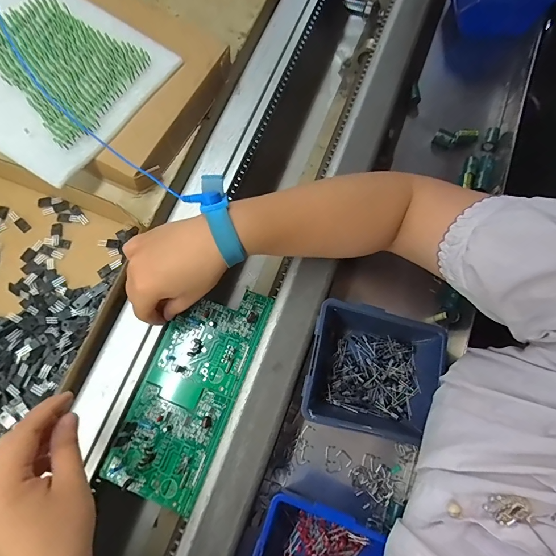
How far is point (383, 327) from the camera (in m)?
0.326
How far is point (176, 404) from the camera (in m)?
0.338
